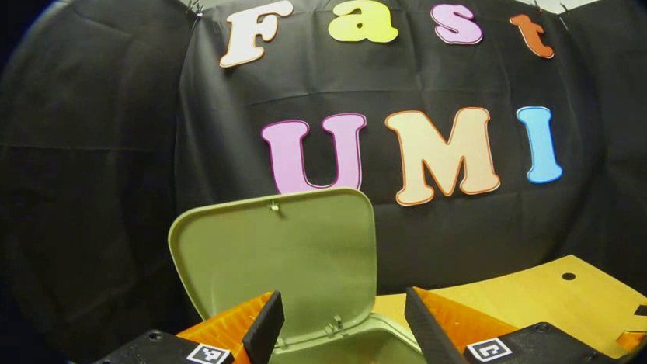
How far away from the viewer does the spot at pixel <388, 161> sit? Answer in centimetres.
About 63 centimetres.

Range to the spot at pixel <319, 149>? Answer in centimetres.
Approximately 64 centimetres.

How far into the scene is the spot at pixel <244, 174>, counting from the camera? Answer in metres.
Estimated at 0.67 metres.

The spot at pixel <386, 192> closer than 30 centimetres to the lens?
Nope.

